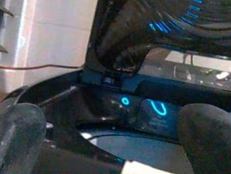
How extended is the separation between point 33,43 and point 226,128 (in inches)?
48.34

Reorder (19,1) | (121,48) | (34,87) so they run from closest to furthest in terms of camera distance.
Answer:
(34,87), (121,48), (19,1)

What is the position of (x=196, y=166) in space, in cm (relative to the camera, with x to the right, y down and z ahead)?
(2.7, 2.7, 9.6)

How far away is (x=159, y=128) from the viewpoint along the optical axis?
71.8 centimetres

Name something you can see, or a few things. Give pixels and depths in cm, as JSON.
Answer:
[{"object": "raised lid", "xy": [187, 0], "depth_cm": 60.5}]

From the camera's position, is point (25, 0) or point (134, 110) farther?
point (25, 0)

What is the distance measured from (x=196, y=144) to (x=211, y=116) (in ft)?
0.040

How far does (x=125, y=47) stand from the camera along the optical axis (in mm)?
637

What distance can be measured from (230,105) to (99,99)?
316 millimetres

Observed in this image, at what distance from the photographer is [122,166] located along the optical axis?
26.5cm

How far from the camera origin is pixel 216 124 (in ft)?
0.267

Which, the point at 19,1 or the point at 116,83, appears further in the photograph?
the point at 19,1

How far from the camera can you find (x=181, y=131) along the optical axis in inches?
4.16

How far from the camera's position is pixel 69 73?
0.612 metres

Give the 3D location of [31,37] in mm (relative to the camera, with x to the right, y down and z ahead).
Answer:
(-385, -226, 1214)

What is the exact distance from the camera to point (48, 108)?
0.470 meters

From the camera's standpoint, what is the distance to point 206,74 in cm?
70.5

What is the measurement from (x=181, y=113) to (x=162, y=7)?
0.545 metres
